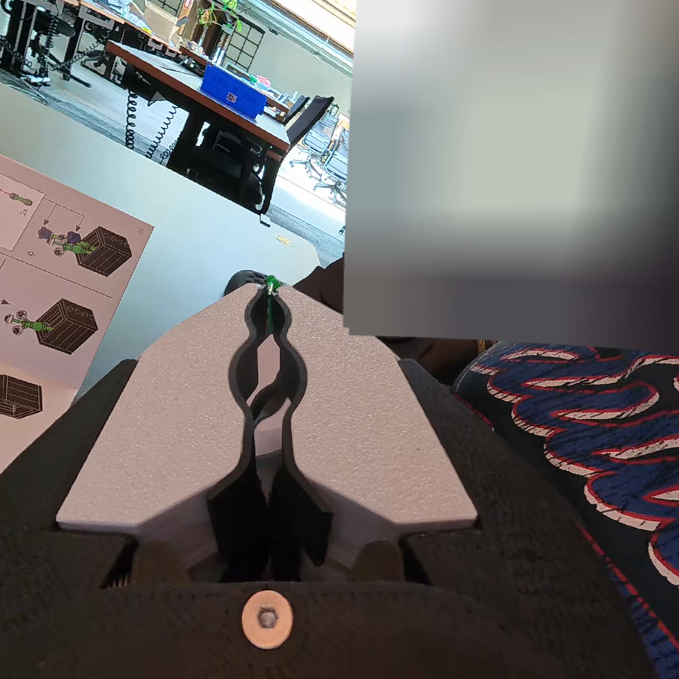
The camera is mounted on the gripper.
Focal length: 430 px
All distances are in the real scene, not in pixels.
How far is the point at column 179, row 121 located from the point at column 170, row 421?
The distance separating the point at column 179, row 121 and the point at column 170, row 421 is roughly 547.5 centimetres.
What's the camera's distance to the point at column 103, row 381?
In camera coordinates, the point at column 103, row 381 has a depth of 8.3 centimetres.
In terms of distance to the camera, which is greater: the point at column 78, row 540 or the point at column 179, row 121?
Comparing how far the point at column 78, row 540 and the point at column 179, row 121 are from the camera, the farther is the point at column 179, row 121.
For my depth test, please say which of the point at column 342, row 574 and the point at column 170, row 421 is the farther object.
For the point at column 342, row 574 versus the point at column 170, row 421, the deeper object is the point at column 342, row 574.
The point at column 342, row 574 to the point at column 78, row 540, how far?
The real-world distance between the point at column 342, row 574 and the point at column 78, row 540 is approximately 13.0 centimetres.
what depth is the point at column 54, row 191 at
Measured from the camera, the point at column 54, row 191 is 20.9 centimetres away.
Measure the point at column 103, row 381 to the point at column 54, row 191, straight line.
The estimated distance from the point at column 54, row 191 to the point at column 103, row 381 is 18.9 centimetres.
